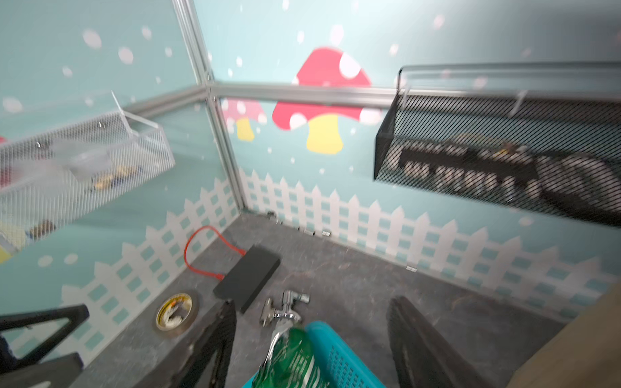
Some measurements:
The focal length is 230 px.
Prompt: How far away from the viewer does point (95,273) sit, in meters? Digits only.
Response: 0.524

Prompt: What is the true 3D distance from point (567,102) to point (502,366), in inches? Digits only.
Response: 17.9

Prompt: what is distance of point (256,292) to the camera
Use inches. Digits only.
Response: 23.1

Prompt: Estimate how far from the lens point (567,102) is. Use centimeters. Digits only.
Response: 32.4

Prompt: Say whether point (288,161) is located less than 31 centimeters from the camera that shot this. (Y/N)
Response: N

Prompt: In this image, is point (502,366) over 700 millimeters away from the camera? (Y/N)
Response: N

